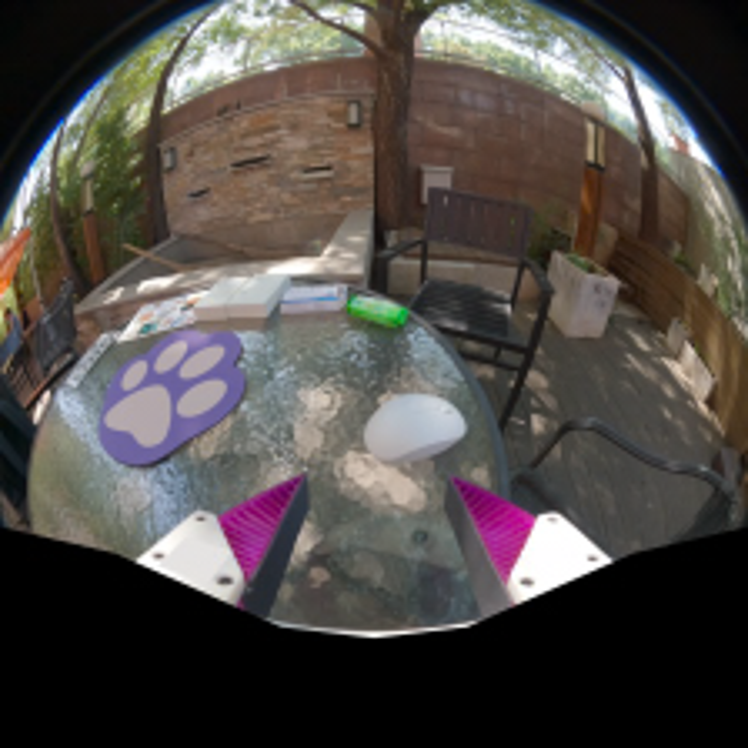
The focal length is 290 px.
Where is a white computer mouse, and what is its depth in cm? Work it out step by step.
Location: (415, 425)
Edges: (365, 429), (465, 429)
Apparent size = 465 - 365 = 100 px
Real size ≈ 9.1 cm
Distance from the camera = focal length × real size / apparent size = 290 × 9.1 / 100 = 26.4 cm
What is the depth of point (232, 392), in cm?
31.4
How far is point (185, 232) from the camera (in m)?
2.70
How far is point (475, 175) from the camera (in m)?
2.54
